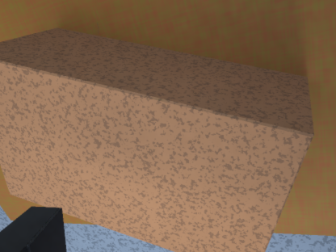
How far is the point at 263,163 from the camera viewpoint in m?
0.11

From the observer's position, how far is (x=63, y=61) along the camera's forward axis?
142 millimetres

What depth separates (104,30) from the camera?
0.19 meters

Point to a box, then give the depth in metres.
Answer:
[146,139], 0.125 metres

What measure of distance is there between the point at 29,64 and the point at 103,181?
0.07 metres

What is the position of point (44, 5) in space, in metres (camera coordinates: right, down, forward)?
(-0.079, -0.076, 0.194)

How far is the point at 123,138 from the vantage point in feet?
0.43

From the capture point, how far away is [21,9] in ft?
0.66

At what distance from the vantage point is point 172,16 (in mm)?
166

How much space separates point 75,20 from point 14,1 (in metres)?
0.05

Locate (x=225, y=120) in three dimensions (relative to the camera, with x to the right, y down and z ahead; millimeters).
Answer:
(22, -2, 107)

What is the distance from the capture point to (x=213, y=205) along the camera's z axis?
12.9 cm

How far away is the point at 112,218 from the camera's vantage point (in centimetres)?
16.1
